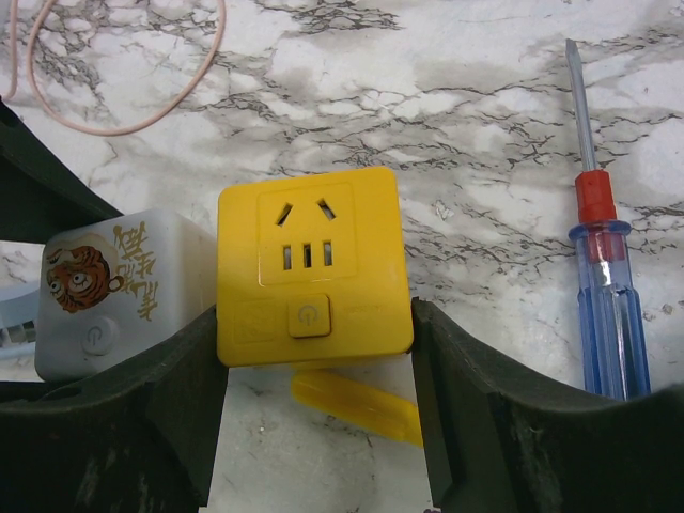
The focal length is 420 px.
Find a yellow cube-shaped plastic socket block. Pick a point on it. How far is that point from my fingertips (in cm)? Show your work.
Where the fingertips would meet: pixel (328, 314), depth ≈ 14.9 cm
Yellow cube-shaped plastic socket block: pixel (314, 283), depth ≈ 12.5 cm
Forward = object depth - fingertip depth = 12.5 - 14.9 = -2.4 cm
Right of the fingertips ≈ -0.3 cm
Down from the fingertips ≈ -1.2 cm
Total distance = √(forward² + right² + down²) = √((-2.4)² + (-0.3)² + (-1.2)²) = 2.7 cm
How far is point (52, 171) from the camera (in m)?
0.134
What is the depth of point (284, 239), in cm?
13.1
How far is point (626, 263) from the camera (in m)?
0.172
